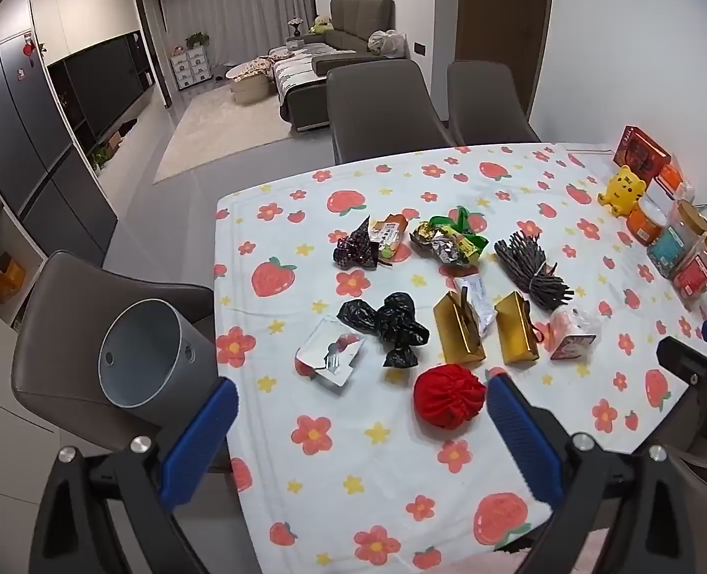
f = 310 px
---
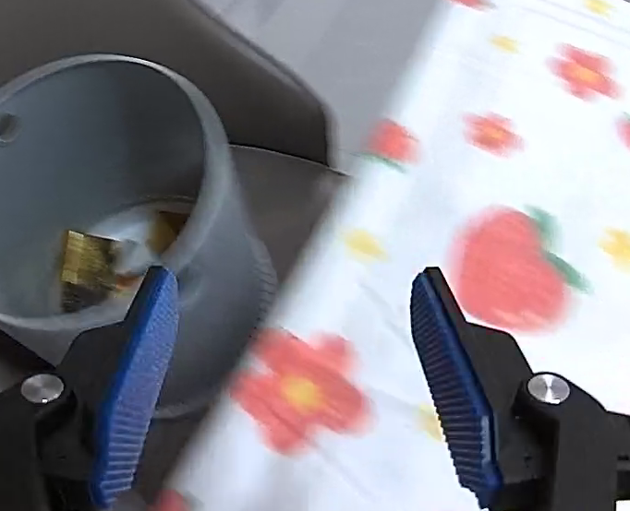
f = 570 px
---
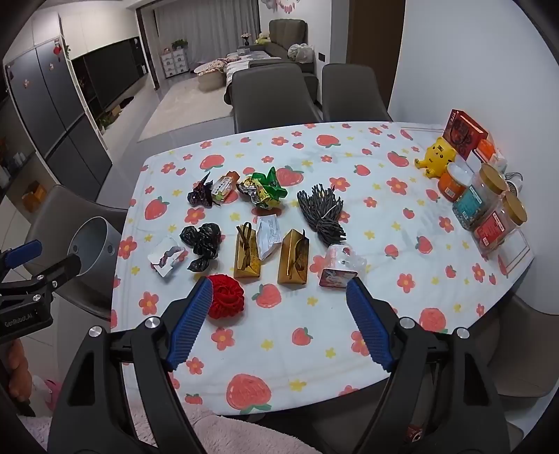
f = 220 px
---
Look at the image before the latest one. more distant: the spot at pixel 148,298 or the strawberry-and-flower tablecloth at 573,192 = The strawberry-and-flower tablecloth at 573,192.
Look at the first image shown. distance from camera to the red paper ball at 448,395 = 31.2 centimetres.
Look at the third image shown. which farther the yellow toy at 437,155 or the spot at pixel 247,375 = The yellow toy at 437,155.
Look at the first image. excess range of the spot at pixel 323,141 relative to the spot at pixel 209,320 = 136.5 centimetres.
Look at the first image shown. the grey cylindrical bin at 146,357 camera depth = 58.8 centimetres.
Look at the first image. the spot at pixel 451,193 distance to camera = 60.6 centimetres.
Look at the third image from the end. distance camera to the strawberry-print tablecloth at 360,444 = 34.6 centimetres.
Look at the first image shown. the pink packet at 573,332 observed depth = 34.9 centimetres.
